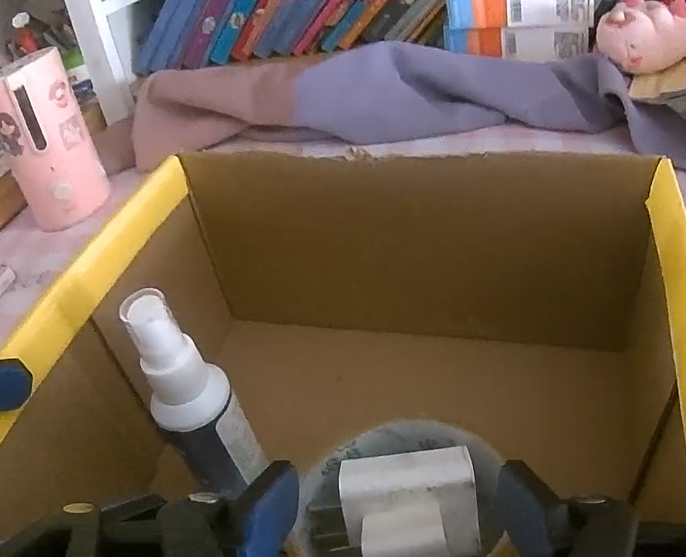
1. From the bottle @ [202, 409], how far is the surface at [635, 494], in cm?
About 17.9 centimeters apart.
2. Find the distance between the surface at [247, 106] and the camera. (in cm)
The depth is 55.4 centimeters.
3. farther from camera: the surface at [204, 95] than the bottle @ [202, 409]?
yes
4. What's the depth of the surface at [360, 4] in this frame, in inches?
Roughly 24.1 inches.
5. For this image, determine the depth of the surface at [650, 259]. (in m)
It's about 0.225 meters away.
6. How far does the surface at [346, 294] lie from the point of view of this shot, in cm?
It's 32.0 centimeters away.
